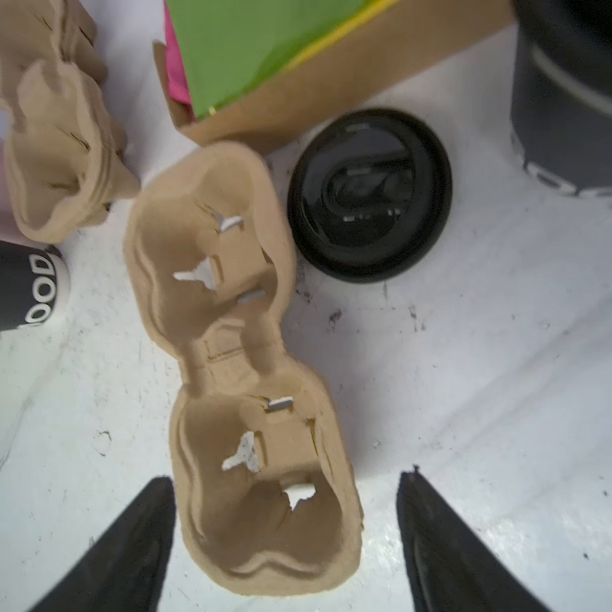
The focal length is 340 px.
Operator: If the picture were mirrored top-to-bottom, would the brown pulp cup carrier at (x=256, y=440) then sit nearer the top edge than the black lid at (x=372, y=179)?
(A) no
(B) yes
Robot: B
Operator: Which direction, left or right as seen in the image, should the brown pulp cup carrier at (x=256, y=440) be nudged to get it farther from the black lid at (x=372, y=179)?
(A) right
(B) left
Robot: B
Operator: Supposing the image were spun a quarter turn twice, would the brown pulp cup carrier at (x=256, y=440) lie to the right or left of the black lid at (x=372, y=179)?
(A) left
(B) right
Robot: B
